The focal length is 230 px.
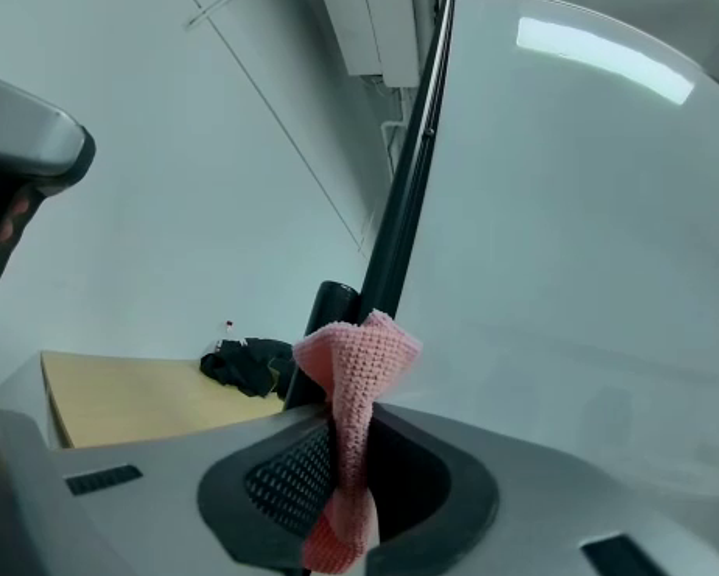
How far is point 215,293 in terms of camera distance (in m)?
1.076

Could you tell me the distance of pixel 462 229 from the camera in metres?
0.117

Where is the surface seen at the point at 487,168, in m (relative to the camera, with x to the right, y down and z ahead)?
(0.077, -0.071, 0.122)

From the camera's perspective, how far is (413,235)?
4.88 inches

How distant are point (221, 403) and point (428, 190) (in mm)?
880

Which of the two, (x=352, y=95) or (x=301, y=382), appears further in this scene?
(x=352, y=95)

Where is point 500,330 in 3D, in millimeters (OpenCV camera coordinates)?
(73, 22, 110)

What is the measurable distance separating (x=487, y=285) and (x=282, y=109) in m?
1.595

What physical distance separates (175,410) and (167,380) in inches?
8.88

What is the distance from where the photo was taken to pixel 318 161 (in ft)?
5.446

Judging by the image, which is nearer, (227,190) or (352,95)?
(227,190)

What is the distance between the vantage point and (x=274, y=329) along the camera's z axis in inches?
62.62

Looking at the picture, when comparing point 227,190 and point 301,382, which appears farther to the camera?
point 227,190

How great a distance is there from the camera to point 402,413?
0.093m

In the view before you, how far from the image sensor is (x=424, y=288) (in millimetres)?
115

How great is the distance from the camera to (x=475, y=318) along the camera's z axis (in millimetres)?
105

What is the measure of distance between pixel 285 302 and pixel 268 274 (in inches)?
11.94
